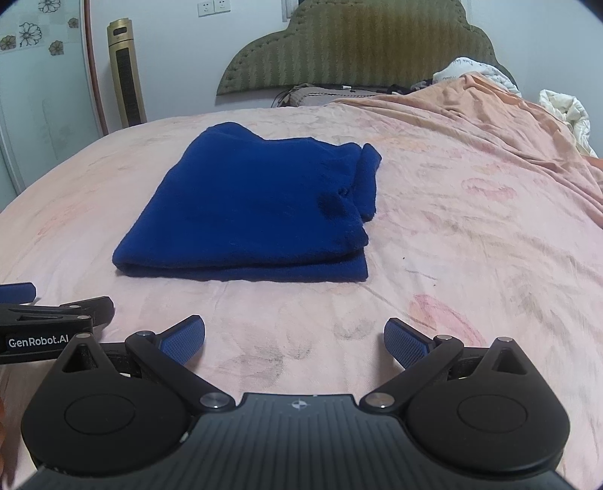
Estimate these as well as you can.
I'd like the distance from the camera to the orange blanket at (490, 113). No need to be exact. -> 0.51 metres
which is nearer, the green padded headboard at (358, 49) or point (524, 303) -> Point (524, 303)
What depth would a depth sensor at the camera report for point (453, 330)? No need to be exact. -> 0.15 metres
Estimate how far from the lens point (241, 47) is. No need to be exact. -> 1.18 metres
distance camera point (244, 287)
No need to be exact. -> 0.19 metres
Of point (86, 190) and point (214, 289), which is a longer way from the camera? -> Point (86, 190)
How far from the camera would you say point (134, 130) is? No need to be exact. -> 0.68 metres
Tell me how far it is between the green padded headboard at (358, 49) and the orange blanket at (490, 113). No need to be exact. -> 1.04 metres
